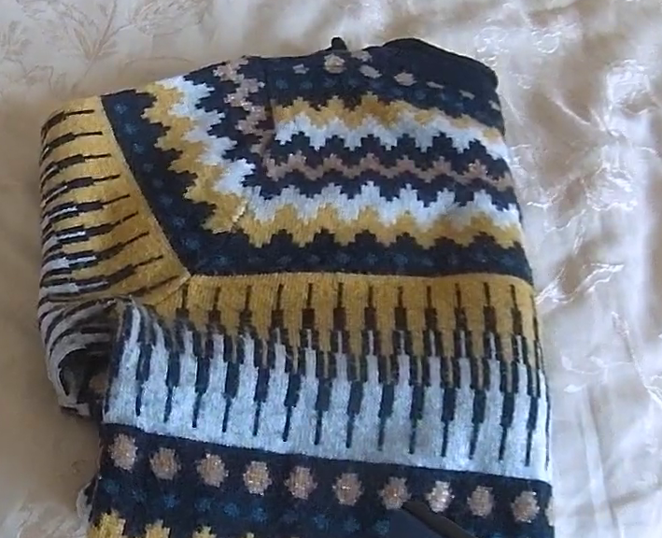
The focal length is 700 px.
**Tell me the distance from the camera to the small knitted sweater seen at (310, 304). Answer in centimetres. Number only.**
28.2

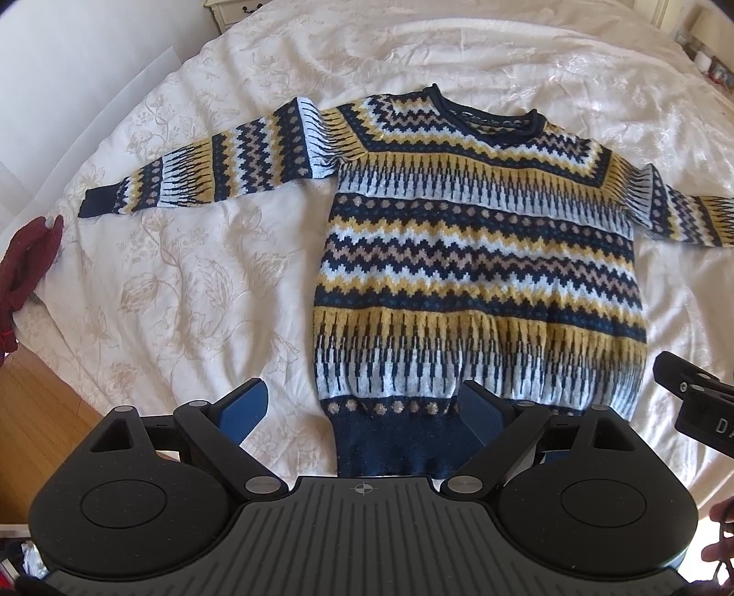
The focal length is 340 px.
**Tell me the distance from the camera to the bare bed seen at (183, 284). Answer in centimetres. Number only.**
35.2

